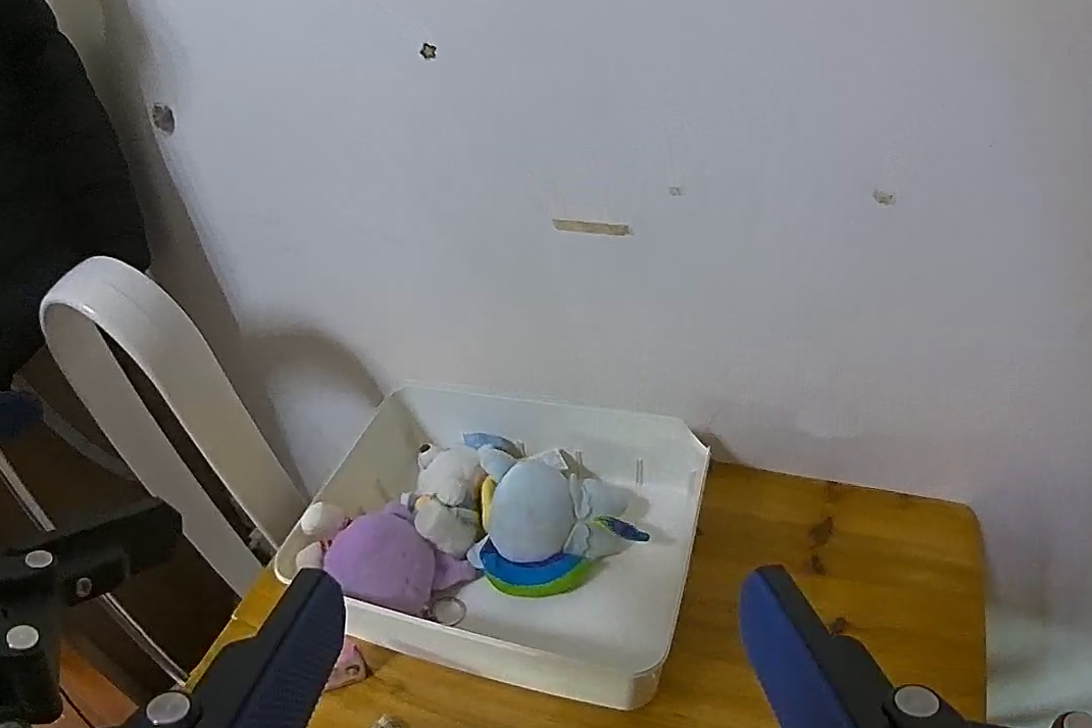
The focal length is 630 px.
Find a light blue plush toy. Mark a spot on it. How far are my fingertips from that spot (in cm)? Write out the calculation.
Where the fingertips would meet: at (548, 577), depth ≈ 12.9 cm
Light blue plush toy: at (548, 518), depth ≈ 50.8 cm
Forward = object depth - fingertip depth = 50.8 - 12.9 = 37.9 cm
Right of the fingertips ≈ 0.3 cm
Down from the fingertips ≈ 5.6 cm
Straight-line distance = √(forward² + right² + down²) = √(37.9² + 0.3² + 5.6²) = 38.3 cm
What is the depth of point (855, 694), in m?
0.07
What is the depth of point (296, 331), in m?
0.73
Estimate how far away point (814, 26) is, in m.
0.34
